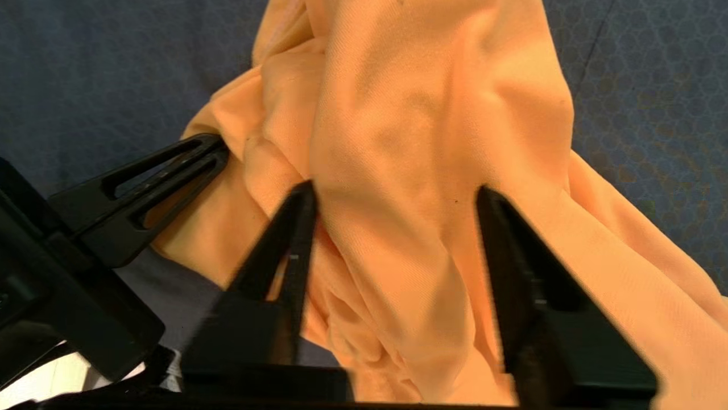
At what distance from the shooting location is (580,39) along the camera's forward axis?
155mm

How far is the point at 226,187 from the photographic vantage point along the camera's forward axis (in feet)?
0.53

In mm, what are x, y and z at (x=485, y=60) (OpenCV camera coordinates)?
(39, -47, 118)

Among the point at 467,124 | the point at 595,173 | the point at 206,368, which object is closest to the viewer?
the point at 206,368

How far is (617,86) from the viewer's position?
0.519 feet

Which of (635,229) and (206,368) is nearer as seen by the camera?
(206,368)

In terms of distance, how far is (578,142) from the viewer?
16.5 cm

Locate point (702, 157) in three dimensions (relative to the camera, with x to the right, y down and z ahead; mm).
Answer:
(149, -21, 160)

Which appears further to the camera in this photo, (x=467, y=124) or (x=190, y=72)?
(x=190, y=72)

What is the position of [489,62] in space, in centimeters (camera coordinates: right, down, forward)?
(4.0, -4.6, 11.8)

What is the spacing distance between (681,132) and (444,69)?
121mm

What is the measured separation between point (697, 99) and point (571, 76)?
54 mm

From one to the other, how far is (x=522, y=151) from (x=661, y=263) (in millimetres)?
97

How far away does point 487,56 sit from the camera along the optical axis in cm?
11.9

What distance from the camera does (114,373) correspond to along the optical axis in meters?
0.14

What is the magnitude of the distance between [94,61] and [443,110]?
0.17m

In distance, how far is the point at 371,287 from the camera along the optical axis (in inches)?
4.63

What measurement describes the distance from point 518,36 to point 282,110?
0.08m

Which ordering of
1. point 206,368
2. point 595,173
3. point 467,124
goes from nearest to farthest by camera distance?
point 206,368 < point 467,124 < point 595,173

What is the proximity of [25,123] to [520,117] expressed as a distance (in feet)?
0.76

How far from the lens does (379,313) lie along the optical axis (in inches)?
4.73

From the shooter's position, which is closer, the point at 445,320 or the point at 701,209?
the point at 445,320

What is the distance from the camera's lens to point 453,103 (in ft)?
0.39
